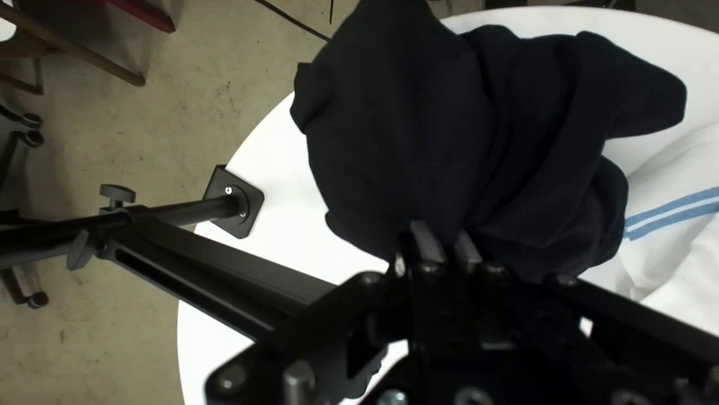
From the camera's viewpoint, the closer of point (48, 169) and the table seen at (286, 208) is the table seen at (286, 208).
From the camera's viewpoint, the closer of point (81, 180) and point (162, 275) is point (162, 275).
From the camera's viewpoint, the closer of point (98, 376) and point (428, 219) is point (428, 219).
